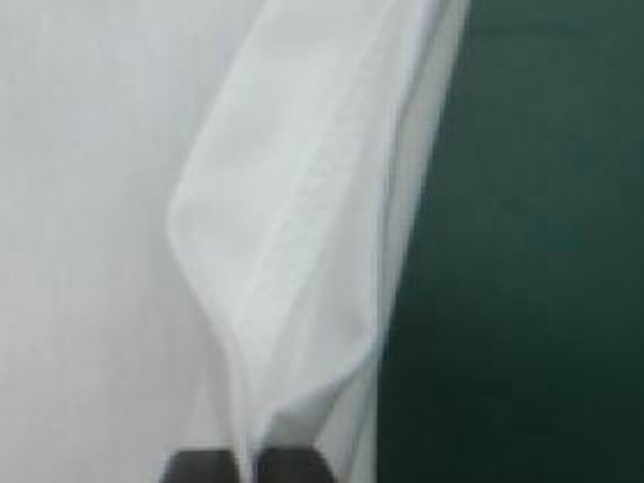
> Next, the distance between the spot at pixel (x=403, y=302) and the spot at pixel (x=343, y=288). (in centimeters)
1.3 centimeters
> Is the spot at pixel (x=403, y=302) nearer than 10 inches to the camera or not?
Yes
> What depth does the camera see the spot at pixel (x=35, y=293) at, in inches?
6.4 inches
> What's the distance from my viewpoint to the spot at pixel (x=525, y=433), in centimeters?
16.7 centimeters
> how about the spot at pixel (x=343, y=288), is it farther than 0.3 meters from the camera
No
